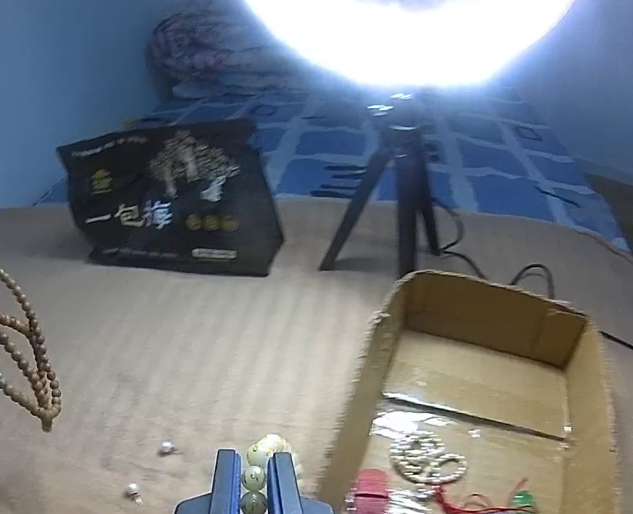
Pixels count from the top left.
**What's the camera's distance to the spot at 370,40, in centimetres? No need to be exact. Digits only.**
29

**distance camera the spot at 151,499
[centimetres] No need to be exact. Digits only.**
25

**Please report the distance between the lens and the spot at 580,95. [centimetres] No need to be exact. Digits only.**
136

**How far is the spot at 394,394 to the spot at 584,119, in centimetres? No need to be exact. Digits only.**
162

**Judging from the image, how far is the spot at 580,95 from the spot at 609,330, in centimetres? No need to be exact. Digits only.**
141

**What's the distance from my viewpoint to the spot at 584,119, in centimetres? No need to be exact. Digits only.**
141

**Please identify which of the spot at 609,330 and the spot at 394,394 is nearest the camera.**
spot at 394,394

